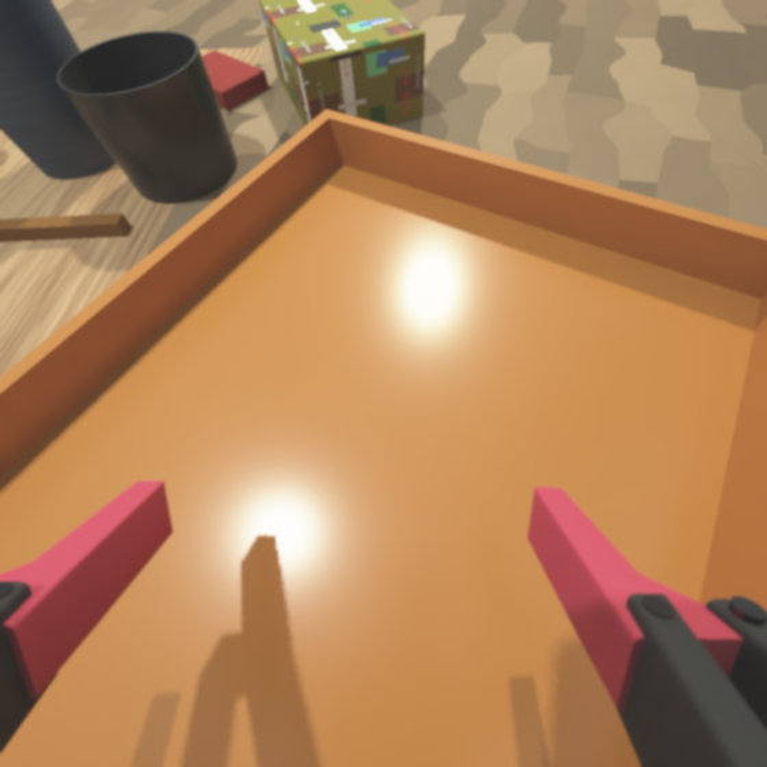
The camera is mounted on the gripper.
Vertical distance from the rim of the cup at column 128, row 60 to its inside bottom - 6.5 centimeters
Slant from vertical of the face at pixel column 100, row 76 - 2°
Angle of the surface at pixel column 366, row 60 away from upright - 0°
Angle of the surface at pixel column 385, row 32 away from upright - 90°
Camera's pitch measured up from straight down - 29°
